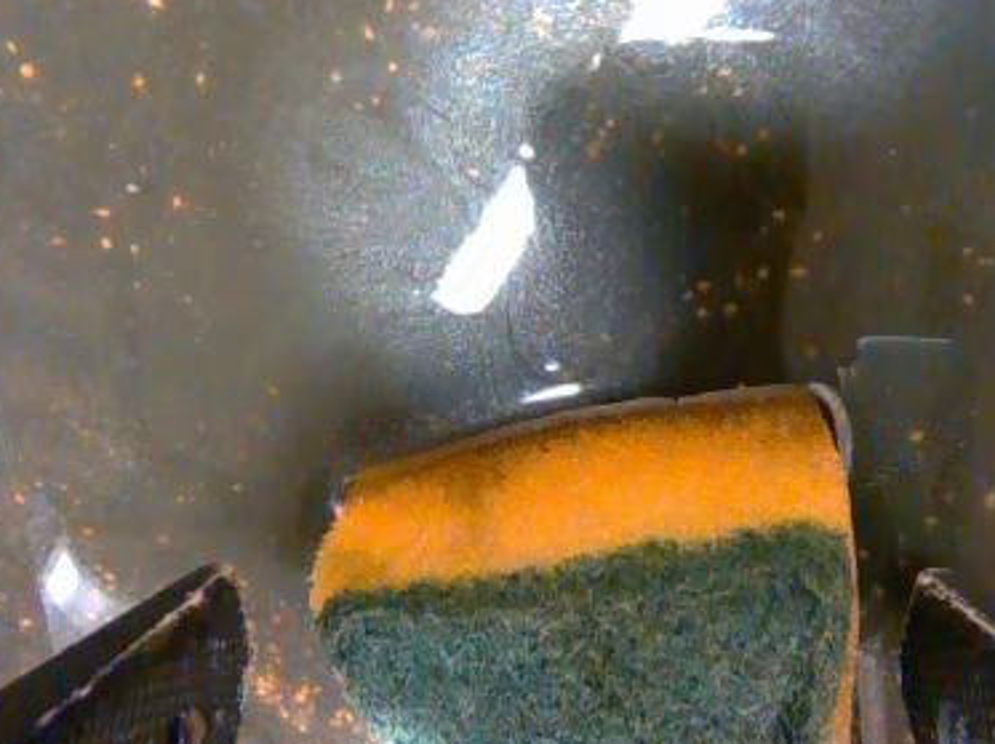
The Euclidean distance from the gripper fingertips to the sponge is 0.016 meters.
